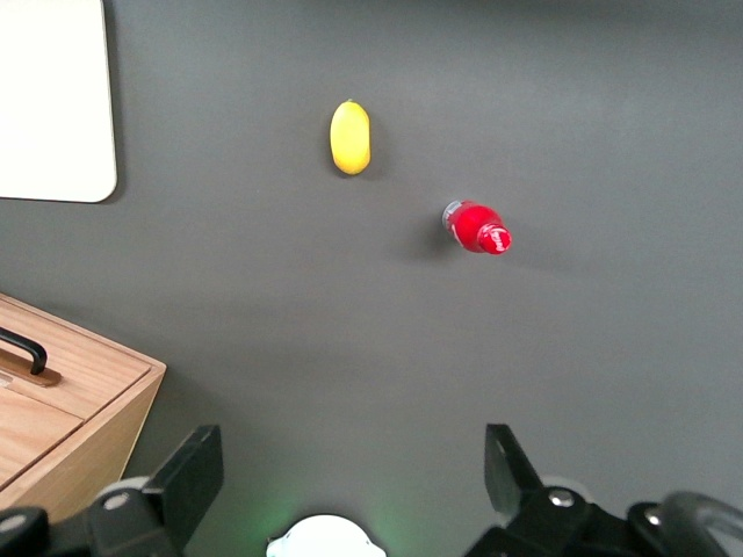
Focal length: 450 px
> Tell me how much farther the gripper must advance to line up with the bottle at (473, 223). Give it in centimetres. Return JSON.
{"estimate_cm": 31}
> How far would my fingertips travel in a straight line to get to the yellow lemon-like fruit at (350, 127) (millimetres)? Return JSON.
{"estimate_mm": 434}
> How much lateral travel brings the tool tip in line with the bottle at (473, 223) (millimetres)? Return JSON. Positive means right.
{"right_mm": 105}
